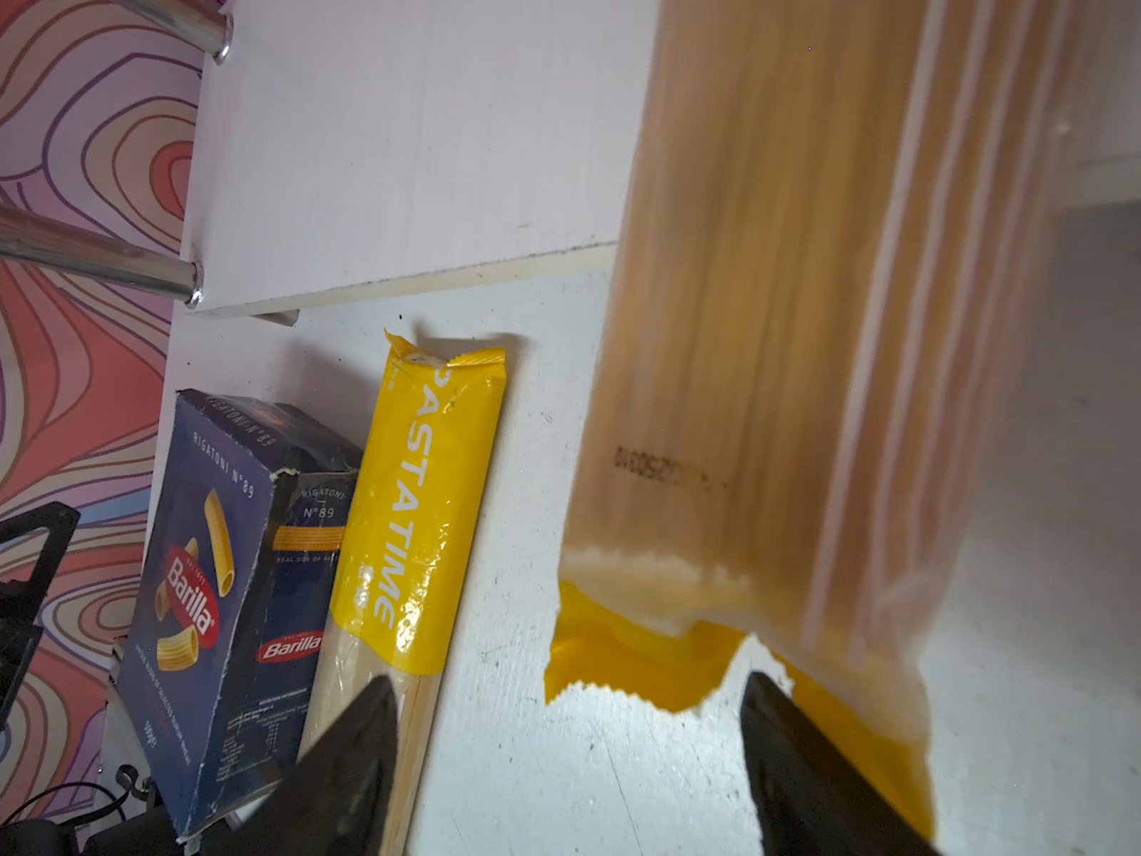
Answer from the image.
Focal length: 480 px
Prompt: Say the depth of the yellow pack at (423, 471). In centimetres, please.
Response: Estimated at 22.8 centimetres.

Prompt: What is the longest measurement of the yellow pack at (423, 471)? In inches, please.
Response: My estimate is 5.5 inches.

